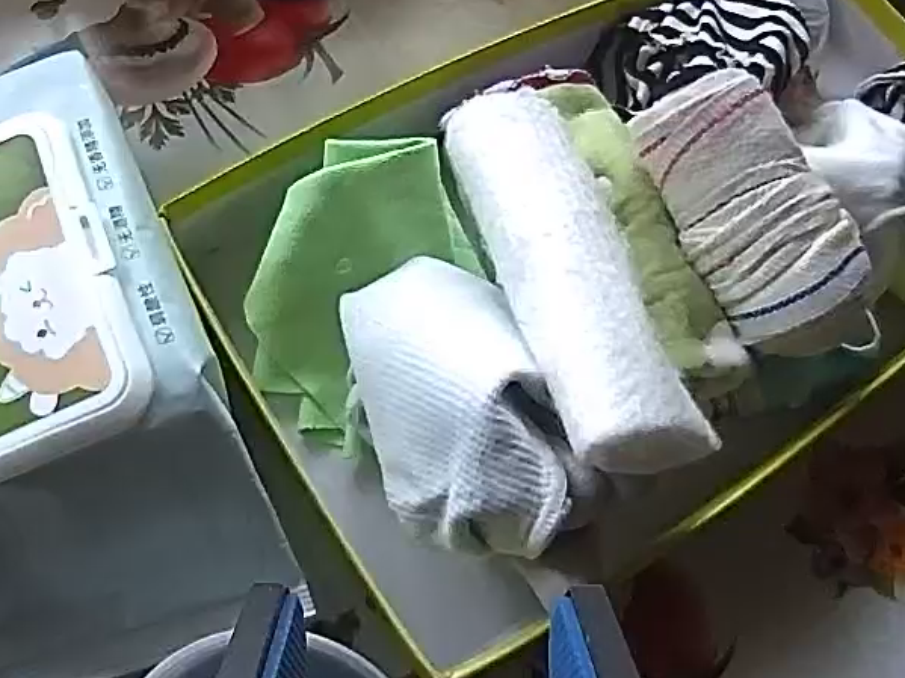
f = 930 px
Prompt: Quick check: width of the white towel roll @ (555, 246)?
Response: Roughly 3.0 cm.

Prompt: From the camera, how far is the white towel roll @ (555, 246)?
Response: About 21.3 cm from the camera.

